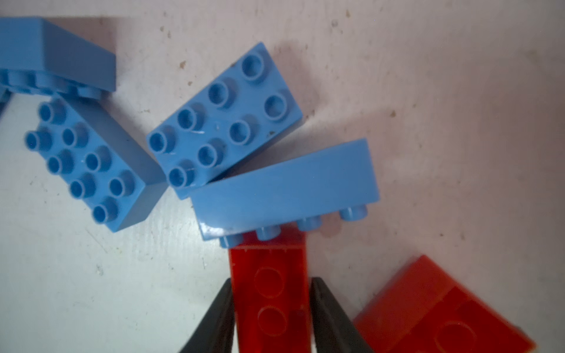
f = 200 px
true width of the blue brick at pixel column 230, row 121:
3 cm.
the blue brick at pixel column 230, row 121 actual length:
6 cm.
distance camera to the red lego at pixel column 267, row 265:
8 cm.
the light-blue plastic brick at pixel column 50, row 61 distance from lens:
8 cm.
